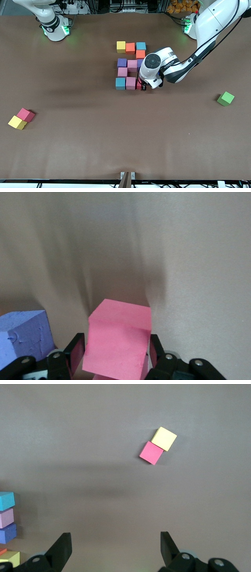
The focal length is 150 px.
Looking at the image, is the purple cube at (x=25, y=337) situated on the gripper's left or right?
left
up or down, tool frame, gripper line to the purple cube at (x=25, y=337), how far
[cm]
up: 0.2cm
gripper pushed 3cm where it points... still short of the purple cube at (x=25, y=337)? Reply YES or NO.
NO
